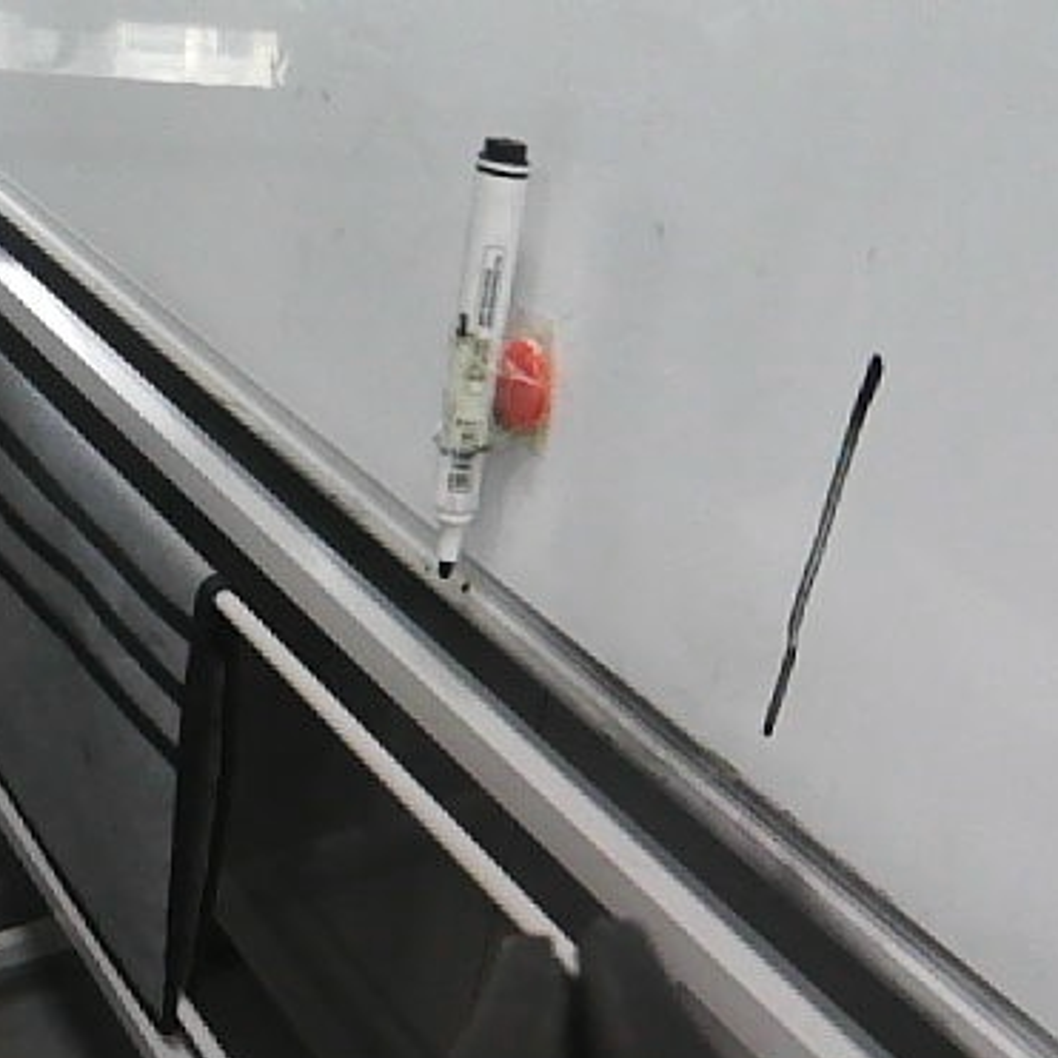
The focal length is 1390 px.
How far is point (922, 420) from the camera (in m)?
0.32
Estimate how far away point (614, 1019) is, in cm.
9.4
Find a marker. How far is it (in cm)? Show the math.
Position in the image: (500, 183)
Edge pixels: (444, 577), (506, 140)
Apparent size = √((506 − 444)² + (577 − 140)²) = 441 px
Actual size ≈ 13.6 cm
Depth = focal length × actual size / apparent size = 1390 × 13.6 / 441 = 42.9 cm
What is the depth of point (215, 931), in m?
0.73
